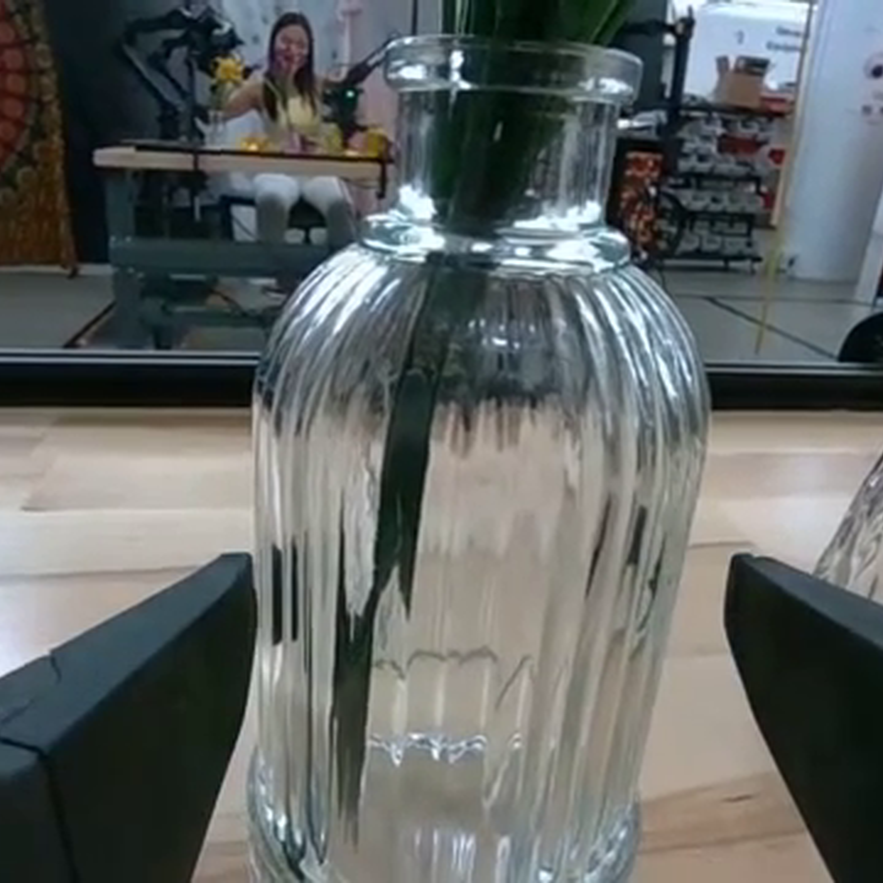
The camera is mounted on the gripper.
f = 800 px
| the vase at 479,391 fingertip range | 0.03 meters |
